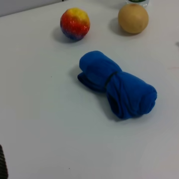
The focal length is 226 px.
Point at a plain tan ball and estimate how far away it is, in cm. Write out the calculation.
Location: (132, 17)
Endpoints: (118, 18), (148, 18)
Size in pixels = 148 - 118 = 30 px
Physical size ≈ 7.0 cm
Depth = focal length * physical size / size in pixels = 226 * 7.0 / 30 = 52.7 cm
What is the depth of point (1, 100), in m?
0.478
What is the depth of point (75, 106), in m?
0.449
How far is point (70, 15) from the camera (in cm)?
50.6
